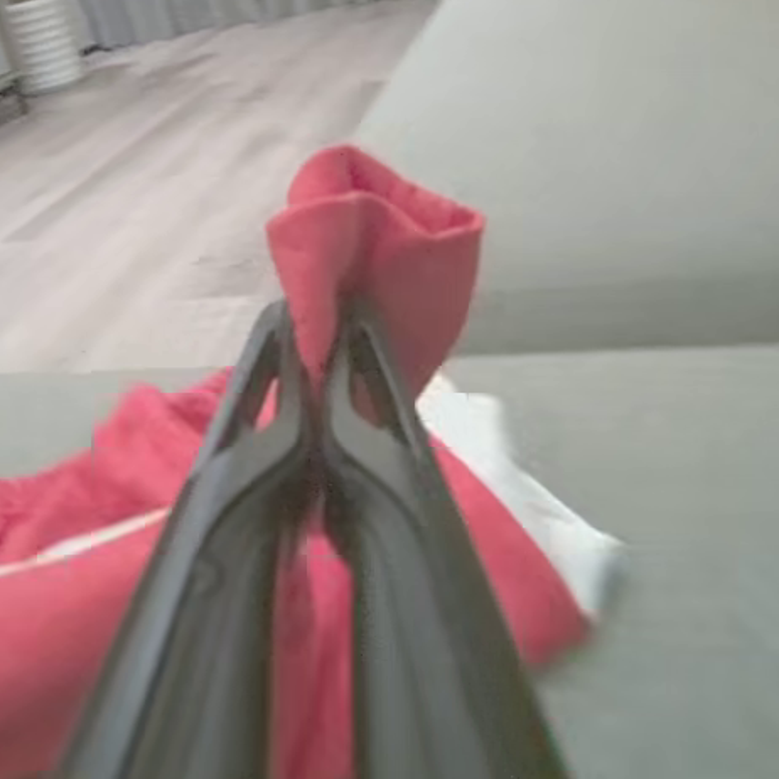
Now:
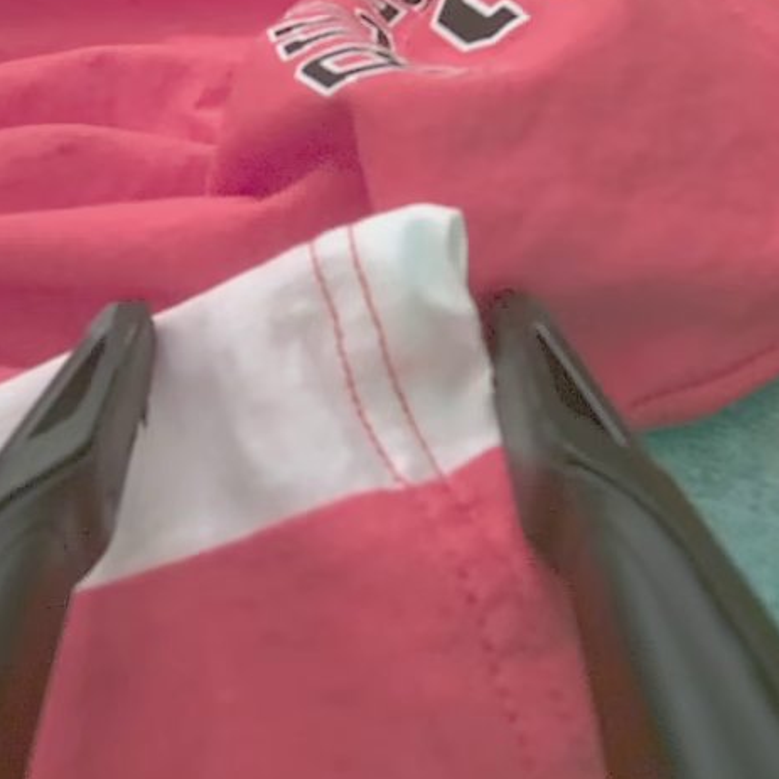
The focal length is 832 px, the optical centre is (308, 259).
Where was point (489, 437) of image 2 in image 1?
out of view
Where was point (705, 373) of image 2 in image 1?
out of view
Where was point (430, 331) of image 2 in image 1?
out of view
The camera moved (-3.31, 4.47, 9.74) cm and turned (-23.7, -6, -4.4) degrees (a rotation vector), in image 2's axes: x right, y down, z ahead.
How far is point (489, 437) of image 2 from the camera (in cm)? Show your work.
In image 1: out of view, so can't triangulate
Estimated depth ≈ 9.5 cm
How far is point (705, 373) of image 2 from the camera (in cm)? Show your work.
In image 1: out of view, so can't triangulate
Estimated depth ≈ 10.4 cm
